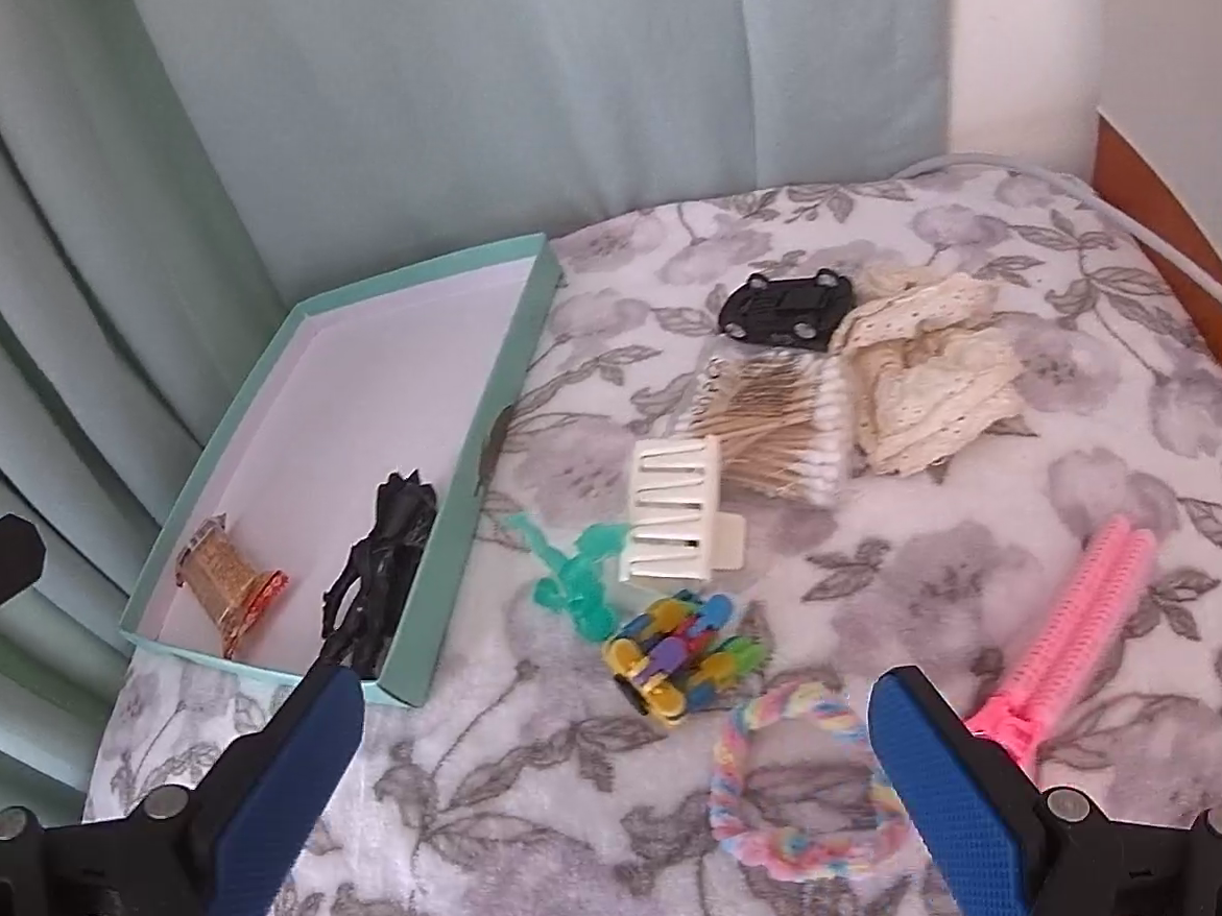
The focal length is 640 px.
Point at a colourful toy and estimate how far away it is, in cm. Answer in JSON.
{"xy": [671, 663], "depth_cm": 19.2}
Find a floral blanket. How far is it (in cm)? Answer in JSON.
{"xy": [514, 913], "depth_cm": 18.3}
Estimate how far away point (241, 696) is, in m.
0.279
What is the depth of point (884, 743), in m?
0.096
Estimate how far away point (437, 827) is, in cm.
21.1
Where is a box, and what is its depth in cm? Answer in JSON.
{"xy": [399, 371], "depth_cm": 39.6}
